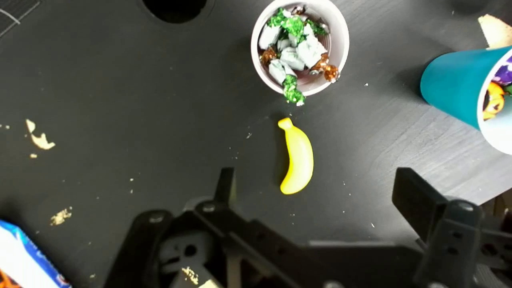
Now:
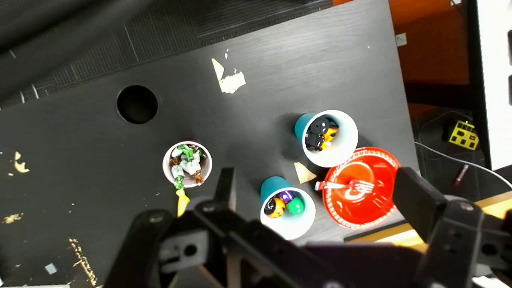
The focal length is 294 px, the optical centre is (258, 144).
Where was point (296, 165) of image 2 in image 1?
[482, 20]
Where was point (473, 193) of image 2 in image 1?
out of view
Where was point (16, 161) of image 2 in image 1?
[32, 133]
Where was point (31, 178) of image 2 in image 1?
[61, 155]
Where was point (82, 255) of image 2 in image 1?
hidden
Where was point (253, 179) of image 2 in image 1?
[404, 71]
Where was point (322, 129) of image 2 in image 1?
out of view
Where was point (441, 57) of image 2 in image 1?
out of view
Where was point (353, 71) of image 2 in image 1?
out of view
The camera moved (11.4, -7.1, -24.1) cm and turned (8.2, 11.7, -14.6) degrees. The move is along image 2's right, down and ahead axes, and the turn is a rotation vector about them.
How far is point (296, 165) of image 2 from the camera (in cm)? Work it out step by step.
Same point in image 1: (482, 20)
Lens distortion: small
With the camera's turn undone = (482, 20) rotated by (-8.2, -11.7, 14.6) degrees = (408, 122)
Disparity in x = 408 - 296 = 112 px
Pixels from centre = 408 - 258 = 150 px
Depth = (focal length × move right - pixels from centre × move ahead) / disparity = (294 × 11.4 - 150 × (-24.1)) / 112 = (3351.6 - (-3615)) / 112 = 6966.6 / 112 = 62.2 cm
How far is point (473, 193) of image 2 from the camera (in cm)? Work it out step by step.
Same point in image 1: out of view, so can't triangulate
Depth by eye ≈ 162.4 cm
